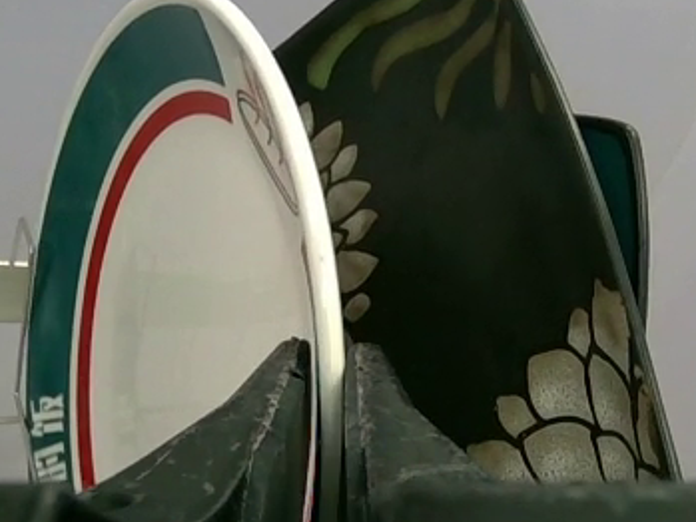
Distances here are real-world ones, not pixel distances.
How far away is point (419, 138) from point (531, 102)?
4.0 cm

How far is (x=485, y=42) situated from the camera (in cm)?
20.7

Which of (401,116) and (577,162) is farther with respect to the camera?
(401,116)

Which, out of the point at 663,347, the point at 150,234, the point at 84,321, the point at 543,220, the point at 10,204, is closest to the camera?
the point at 543,220

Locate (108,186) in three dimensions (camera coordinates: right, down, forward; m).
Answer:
(-0.071, -0.022, 0.233)

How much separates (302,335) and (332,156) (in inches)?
3.95

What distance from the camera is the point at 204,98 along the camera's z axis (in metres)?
0.190

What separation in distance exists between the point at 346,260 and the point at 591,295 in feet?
0.298

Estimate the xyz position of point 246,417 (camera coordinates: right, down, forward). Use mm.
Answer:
(-13, 20, 102)

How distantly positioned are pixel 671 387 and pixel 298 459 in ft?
1.981

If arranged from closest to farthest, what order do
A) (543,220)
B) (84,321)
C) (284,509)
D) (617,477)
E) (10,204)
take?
(284,509) → (617,477) → (543,220) → (84,321) → (10,204)

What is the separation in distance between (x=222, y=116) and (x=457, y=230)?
6.8 centimetres

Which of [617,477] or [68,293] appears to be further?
[68,293]

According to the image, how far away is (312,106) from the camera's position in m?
0.263

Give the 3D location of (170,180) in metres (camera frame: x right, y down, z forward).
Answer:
(-0.047, -0.021, 0.210)

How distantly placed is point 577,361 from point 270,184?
8.0 centimetres

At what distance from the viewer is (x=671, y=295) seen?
0.647 meters

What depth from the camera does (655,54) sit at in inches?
23.01

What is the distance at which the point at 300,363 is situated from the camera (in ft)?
0.423

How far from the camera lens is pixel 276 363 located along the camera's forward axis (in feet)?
0.418

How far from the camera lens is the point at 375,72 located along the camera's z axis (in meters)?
0.241

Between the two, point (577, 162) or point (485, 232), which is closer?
point (577, 162)

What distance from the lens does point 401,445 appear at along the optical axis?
0.092 m
